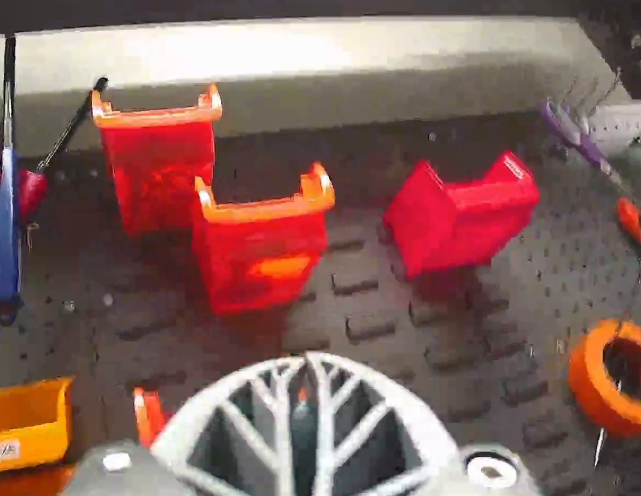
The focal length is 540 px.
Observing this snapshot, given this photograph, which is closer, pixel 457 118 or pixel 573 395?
pixel 573 395

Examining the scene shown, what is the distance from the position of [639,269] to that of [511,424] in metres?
0.299

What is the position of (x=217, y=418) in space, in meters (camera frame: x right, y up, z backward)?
(-0.019, -0.032, -0.097)

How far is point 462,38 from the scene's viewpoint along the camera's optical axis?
3.252ft

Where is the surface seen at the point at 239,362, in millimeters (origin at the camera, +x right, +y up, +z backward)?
(-75, -110, -502)

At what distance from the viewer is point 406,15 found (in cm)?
75.9

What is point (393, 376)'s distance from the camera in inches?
20.84

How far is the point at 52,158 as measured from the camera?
1.467ft

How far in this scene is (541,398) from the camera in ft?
1.826

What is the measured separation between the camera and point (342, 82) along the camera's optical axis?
34.03 inches

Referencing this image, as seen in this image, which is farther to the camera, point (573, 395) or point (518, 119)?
point (518, 119)

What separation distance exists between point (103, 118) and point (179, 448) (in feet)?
1.227

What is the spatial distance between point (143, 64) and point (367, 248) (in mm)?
479

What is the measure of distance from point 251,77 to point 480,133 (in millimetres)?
365

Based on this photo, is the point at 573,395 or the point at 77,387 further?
the point at 573,395

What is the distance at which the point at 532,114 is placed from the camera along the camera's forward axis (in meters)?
0.761

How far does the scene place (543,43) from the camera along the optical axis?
1046 mm
